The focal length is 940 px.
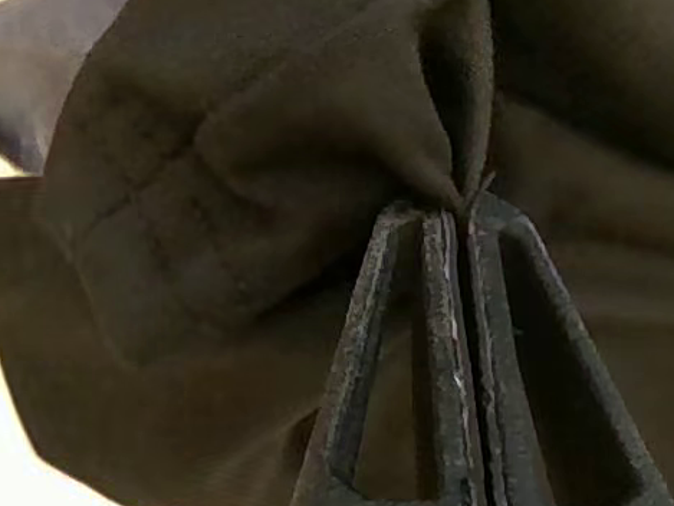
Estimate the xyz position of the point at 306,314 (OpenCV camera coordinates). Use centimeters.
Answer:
(-0.4, 0.8, 12.8)

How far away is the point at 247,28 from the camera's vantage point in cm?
11.7

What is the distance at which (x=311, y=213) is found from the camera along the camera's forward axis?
0.118 m

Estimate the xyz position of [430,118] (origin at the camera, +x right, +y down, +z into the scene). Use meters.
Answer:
(0.011, -0.015, 0.107)

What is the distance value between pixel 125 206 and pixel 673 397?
9.1cm

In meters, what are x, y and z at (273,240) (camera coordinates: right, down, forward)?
(-0.008, -0.002, 0.121)

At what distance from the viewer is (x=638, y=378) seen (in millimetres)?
146

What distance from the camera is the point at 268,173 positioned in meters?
0.119

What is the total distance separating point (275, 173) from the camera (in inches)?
4.66

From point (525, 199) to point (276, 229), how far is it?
3.5cm

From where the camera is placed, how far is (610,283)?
133mm

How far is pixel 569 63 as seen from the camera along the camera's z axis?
0.122 m

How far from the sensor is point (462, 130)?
11.1 centimetres

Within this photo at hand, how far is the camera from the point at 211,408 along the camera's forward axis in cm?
14.3

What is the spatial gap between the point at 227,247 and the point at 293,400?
25 millimetres

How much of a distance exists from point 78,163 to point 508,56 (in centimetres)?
6.2

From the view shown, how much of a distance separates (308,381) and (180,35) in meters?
0.050
